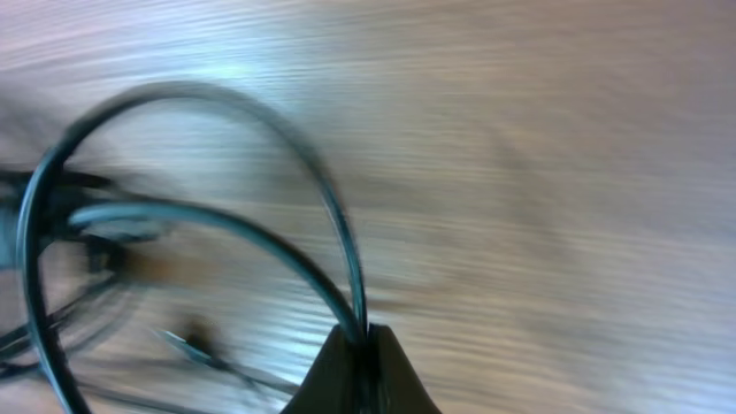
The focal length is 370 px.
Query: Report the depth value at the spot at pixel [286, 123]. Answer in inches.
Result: The depth is 6.8 in.
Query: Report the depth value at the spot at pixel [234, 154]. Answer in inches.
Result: The depth is 7.3 in.
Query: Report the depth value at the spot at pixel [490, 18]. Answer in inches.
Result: The depth is 5.4 in.
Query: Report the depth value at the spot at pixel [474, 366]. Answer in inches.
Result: The depth is 6.0 in.
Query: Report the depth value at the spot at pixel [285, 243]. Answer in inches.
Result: The depth is 7.1 in.
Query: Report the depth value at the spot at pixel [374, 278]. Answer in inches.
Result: The depth is 6.5 in.
